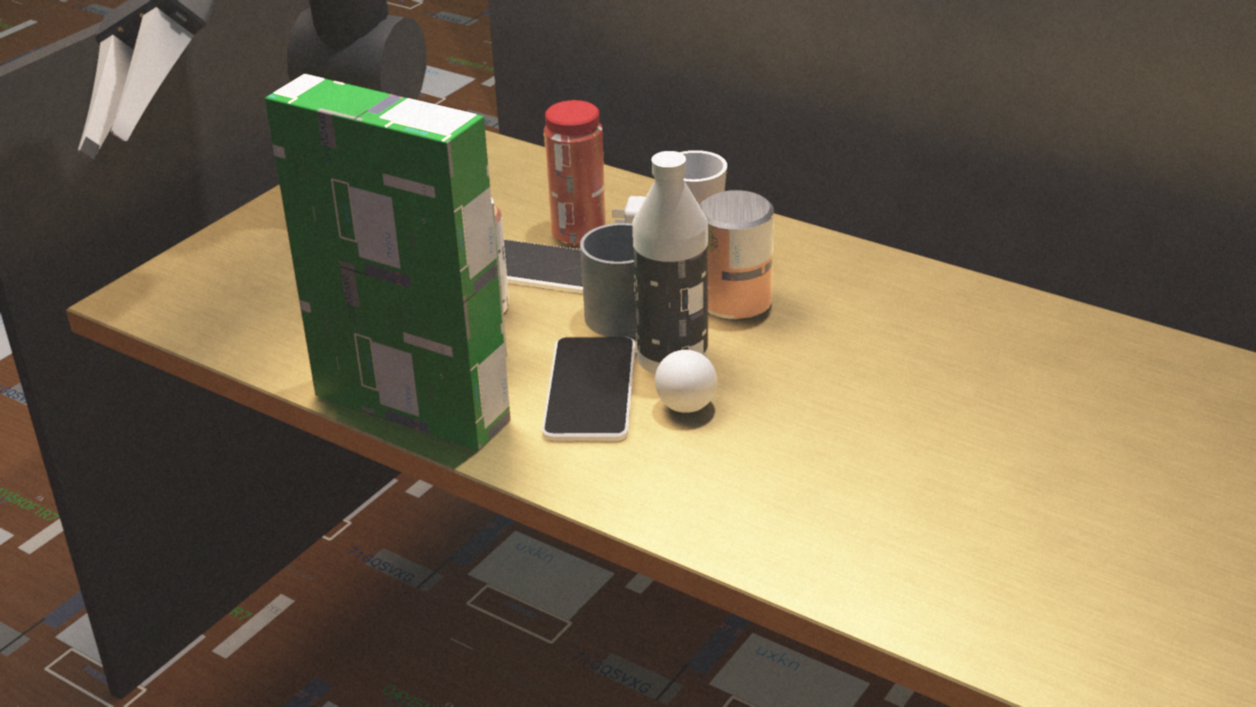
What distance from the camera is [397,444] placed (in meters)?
1.497

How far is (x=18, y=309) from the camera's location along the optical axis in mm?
1764

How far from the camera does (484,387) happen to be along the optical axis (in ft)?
4.798

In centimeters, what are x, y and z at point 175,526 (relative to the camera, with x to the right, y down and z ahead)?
(-56.3, 21.5, 206.8)

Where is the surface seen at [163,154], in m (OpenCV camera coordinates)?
(-0.523, -0.224, 1.871)

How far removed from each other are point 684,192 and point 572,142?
0.829 ft

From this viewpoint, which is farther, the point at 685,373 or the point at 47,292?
the point at 47,292

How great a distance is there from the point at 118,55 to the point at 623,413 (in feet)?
1.793

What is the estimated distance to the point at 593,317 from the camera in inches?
64.17

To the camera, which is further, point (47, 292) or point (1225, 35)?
point (47, 292)

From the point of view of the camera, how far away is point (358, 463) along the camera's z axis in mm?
2348

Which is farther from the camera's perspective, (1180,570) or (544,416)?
(544,416)

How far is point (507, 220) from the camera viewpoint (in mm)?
1831

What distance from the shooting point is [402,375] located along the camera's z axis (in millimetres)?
1484

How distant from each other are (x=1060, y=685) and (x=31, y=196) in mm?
1146

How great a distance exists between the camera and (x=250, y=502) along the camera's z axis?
217.6 centimetres

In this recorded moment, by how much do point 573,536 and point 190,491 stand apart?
0.829m
